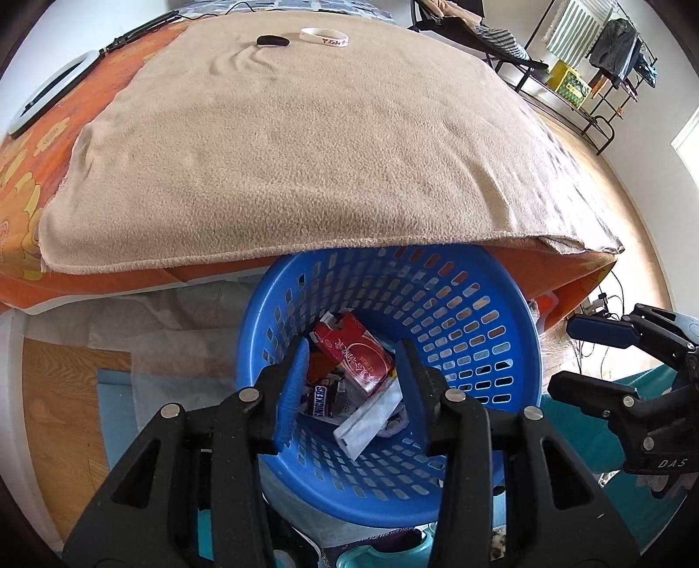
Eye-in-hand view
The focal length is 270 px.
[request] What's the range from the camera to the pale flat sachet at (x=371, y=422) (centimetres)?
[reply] It's about 26.9 centimetres away.
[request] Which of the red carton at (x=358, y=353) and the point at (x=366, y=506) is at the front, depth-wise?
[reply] Pretty sure it's the point at (x=366, y=506).
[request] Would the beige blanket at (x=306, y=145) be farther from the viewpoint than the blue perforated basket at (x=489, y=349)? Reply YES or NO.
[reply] NO.
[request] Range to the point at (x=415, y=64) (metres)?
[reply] Approximately 0.272 metres.
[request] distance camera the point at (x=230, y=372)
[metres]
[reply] Approximately 0.355 metres.
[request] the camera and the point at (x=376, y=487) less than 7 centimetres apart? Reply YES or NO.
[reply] NO.
